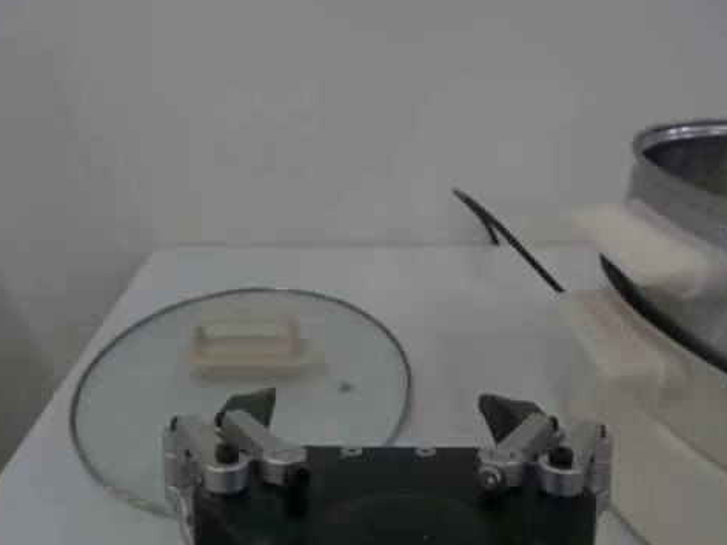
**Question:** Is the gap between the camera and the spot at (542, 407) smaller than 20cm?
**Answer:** no

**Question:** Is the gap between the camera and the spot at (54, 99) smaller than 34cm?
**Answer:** no

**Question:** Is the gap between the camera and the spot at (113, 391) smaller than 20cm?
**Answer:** no

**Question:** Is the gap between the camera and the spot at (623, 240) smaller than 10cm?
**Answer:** no

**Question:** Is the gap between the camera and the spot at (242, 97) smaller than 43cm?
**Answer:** no

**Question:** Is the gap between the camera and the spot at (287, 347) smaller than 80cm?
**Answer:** yes

